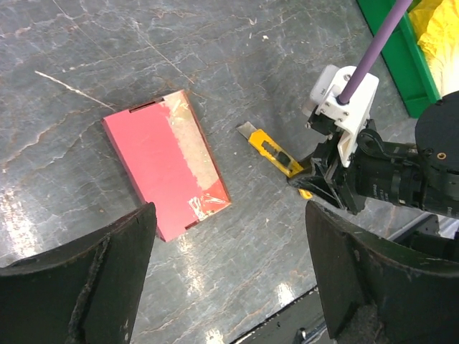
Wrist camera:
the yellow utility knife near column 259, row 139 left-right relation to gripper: right
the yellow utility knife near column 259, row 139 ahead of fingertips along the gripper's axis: 168 millimetres
